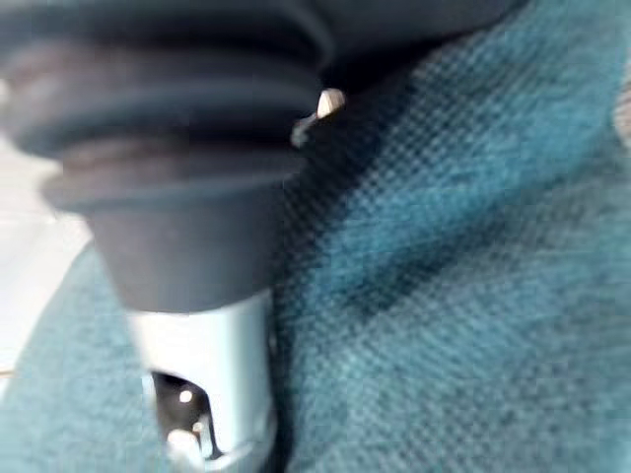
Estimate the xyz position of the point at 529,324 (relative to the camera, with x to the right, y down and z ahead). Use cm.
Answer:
(5.3, 1.8, 7.0)

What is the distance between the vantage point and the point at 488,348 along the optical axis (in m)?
0.061

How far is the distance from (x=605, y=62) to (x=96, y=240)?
0.465 ft

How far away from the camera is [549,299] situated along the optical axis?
0.068 meters

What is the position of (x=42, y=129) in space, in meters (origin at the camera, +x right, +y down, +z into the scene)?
(-0.055, -0.025, 0.061)

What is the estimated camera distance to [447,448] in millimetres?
63

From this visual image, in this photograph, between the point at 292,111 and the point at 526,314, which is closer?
the point at 292,111

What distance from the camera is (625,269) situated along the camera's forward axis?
0.062 m

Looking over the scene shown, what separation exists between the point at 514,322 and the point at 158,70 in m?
0.088

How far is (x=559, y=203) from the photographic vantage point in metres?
0.073

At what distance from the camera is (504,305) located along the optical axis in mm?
71

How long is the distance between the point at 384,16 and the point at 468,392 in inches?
3.37

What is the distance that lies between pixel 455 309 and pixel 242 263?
5.5 centimetres

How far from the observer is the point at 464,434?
0.208ft

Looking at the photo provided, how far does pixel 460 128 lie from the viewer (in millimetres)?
71

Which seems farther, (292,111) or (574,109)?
(574,109)

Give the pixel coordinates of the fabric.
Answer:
[463, 277]
